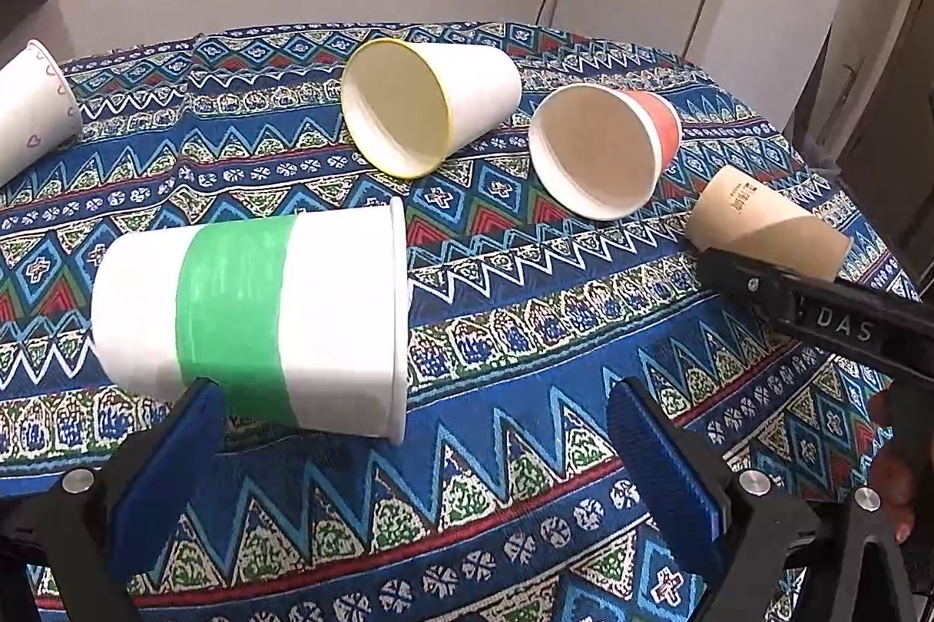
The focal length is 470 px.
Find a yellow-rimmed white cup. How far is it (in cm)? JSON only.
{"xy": [417, 104], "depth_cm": 22.8}
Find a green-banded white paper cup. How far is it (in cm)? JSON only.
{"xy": [289, 312], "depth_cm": 11.1}
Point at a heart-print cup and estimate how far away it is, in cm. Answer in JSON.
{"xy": [24, 110], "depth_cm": 19.3}
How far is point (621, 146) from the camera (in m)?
0.220
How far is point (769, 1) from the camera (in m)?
0.619
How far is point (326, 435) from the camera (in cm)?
15.2
